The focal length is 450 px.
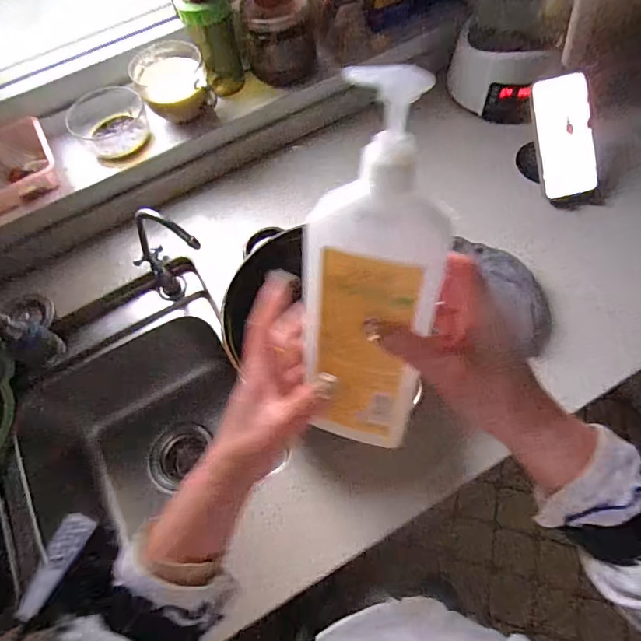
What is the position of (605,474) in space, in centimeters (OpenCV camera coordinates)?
(16.4, 8.9, 26.1)

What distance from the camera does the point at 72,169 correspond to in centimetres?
69.9

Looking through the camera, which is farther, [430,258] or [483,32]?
[483,32]

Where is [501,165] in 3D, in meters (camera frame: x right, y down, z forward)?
(0.290, -0.249, 0.729)

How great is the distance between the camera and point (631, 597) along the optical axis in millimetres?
261

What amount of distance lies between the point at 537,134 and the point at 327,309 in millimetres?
527

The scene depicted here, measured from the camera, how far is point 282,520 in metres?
0.50

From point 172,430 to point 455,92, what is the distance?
0.75 metres

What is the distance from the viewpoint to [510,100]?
2.323 feet

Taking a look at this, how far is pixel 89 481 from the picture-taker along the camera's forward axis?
69.5cm

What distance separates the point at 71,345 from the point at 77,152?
0.30m

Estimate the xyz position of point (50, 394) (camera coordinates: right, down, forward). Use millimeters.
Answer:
(-389, 106, 656)

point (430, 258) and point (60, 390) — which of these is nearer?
point (430, 258)

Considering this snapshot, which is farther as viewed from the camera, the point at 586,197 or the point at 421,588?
the point at 586,197

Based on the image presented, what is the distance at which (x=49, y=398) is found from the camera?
0.65 meters

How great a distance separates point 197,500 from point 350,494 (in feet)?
0.79

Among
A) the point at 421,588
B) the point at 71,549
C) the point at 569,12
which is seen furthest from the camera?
the point at 569,12

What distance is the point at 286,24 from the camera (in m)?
0.69

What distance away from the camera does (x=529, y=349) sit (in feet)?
1.82

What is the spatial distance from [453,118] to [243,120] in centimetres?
35.8

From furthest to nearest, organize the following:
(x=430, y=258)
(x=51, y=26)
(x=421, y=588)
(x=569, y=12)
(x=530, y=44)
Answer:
1. (x=51, y=26)
2. (x=530, y=44)
3. (x=569, y=12)
4. (x=421, y=588)
5. (x=430, y=258)

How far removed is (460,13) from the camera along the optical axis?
0.71 meters

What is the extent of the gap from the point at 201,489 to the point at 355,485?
0.24 meters
